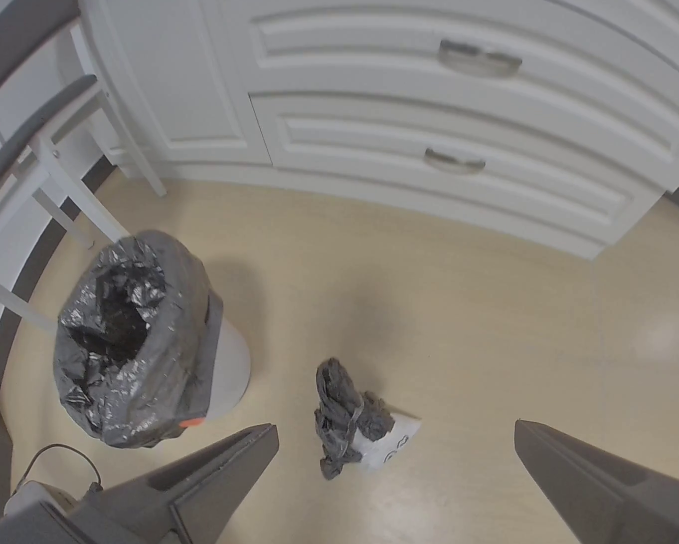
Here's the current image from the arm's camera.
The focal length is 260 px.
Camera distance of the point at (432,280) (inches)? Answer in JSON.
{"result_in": 18.8}

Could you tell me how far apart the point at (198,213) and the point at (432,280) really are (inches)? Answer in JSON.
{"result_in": 24.8}

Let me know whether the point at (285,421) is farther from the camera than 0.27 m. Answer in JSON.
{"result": true}

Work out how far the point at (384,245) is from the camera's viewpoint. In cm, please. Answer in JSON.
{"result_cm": 53.7}

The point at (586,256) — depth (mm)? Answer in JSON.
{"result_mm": 438}

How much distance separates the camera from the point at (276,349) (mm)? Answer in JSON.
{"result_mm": 452}

